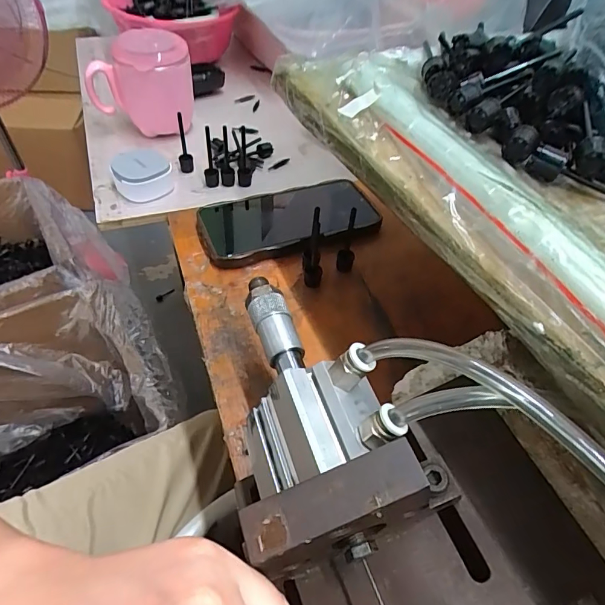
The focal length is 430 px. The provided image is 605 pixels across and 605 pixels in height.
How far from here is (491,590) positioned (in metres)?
0.188

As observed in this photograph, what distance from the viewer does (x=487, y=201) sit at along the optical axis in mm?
192

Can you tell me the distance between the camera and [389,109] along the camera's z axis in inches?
9.88

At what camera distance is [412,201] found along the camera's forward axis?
214 mm

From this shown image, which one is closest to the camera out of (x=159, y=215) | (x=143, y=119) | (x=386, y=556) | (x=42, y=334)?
(x=386, y=556)

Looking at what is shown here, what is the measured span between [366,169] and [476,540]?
7.65 inches

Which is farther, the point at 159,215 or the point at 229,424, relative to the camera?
the point at 159,215

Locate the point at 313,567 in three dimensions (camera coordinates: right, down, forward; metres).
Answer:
(0.005, 0.129, 0.208)

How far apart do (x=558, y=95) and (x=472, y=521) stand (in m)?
0.229

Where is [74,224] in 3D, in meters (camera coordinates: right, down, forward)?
(-0.507, -0.174, 0.955)

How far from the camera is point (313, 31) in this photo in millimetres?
495

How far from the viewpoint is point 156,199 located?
0.426 metres

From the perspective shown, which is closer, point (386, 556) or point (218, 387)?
point (386, 556)

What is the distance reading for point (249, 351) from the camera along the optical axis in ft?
1.049

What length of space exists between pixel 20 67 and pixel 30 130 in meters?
0.490

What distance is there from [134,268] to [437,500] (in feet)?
4.258

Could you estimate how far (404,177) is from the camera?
0.728 feet

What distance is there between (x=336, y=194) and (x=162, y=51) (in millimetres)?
233

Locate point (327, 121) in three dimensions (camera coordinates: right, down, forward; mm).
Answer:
(15, -112, 265)

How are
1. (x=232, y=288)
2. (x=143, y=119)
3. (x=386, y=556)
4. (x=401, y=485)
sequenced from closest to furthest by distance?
(x=401, y=485)
(x=386, y=556)
(x=232, y=288)
(x=143, y=119)

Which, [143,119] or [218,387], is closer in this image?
[218,387]

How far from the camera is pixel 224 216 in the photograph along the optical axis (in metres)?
0.483

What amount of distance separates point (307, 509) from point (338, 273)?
24.2cm
